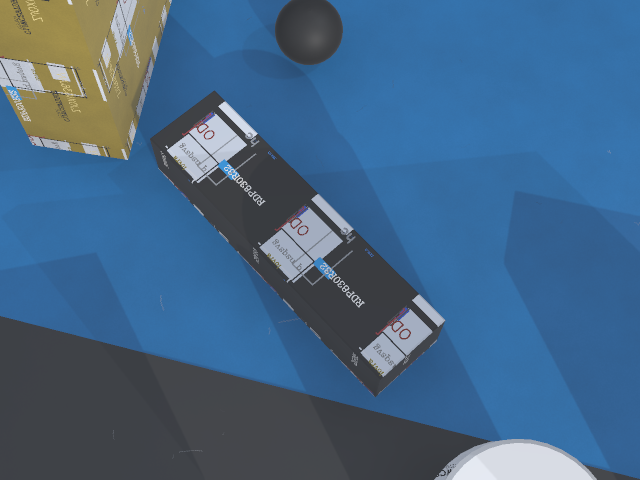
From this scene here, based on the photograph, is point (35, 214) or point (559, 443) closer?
point (559, 443)

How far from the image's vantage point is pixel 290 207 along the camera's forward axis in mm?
503

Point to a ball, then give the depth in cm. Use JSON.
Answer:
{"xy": [308, 31], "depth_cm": 54.7}

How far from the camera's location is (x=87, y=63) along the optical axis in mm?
463

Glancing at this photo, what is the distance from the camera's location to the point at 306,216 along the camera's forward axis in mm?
501

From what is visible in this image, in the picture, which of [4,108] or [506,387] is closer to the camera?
[506,387]

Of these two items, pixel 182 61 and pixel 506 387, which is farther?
pixel 182 61

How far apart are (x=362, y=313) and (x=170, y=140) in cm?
13.9

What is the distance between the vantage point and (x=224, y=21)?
59.2 cm

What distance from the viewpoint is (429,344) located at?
1.653 feet

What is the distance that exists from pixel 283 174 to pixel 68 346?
14.5cm

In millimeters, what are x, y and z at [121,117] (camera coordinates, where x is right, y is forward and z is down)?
(-107, 525, -66)

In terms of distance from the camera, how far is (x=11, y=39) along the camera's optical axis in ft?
1.490

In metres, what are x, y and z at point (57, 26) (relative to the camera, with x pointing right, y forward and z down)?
(-0.118, 0.437, -0.096)

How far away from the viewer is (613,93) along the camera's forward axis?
0.576m

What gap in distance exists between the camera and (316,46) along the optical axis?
21.71 inches

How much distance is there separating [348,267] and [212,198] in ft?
0.262

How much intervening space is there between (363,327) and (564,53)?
0.748 ft
